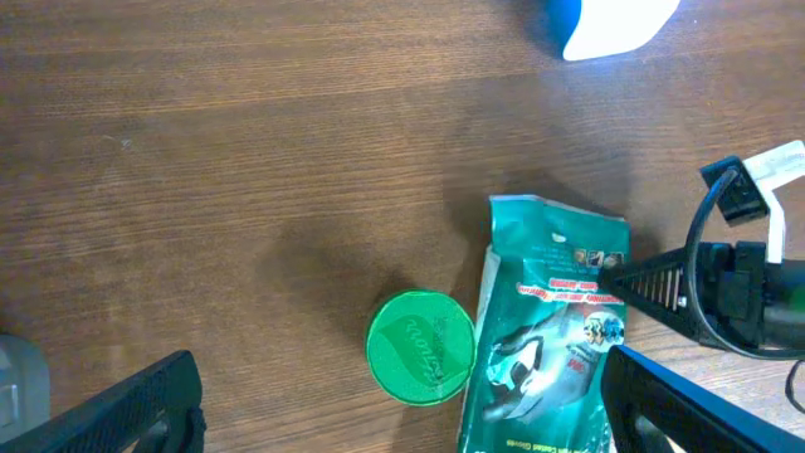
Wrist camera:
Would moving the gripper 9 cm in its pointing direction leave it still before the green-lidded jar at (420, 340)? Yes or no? yes
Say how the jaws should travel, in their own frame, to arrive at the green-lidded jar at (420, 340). 1.1 cm right, 9.5 cm down, 11.8 cm forward
